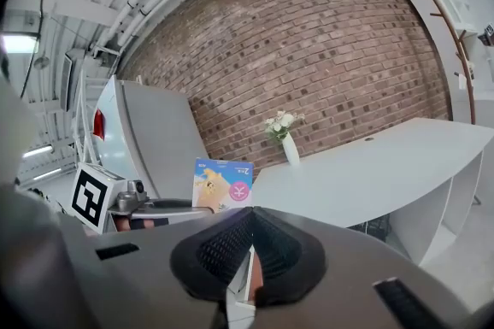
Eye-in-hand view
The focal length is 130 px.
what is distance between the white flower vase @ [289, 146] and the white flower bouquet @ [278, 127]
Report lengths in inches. ~5.9 inches
